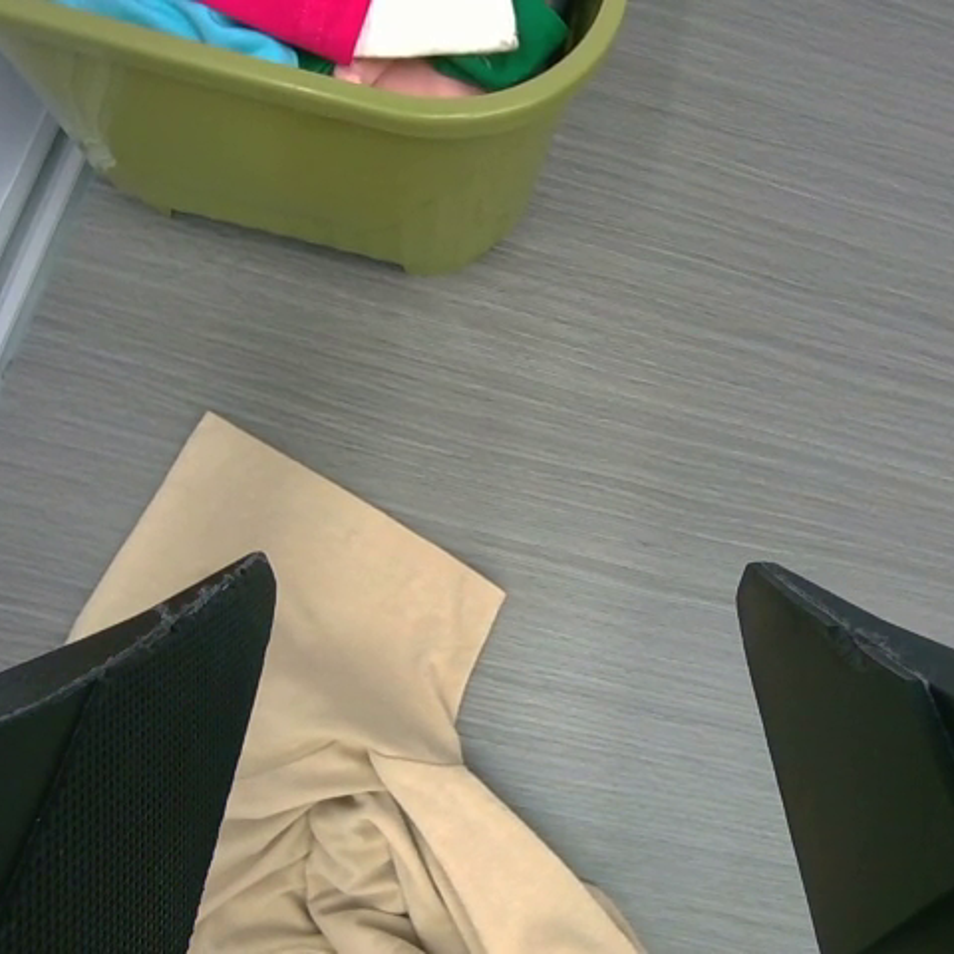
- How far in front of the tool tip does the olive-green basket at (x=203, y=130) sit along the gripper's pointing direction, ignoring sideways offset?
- 22.8 centimeters.
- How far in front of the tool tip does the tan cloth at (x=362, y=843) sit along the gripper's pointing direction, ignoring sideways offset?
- 1.6 centimeters.
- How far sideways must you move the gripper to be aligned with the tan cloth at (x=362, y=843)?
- Left: 7.1 centimeters.
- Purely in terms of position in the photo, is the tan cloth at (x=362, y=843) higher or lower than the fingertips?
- Lower.
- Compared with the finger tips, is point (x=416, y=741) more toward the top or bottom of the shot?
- Bottom.
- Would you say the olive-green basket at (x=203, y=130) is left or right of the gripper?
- Left.
